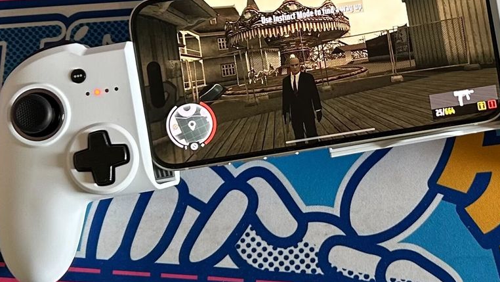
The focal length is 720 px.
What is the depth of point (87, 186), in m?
0.29
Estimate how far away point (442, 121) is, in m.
0.30
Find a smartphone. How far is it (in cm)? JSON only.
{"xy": [316, 60], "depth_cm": 30.2}
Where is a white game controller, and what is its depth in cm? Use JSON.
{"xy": [113, 148], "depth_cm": 29.6}
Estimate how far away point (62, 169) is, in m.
0.30
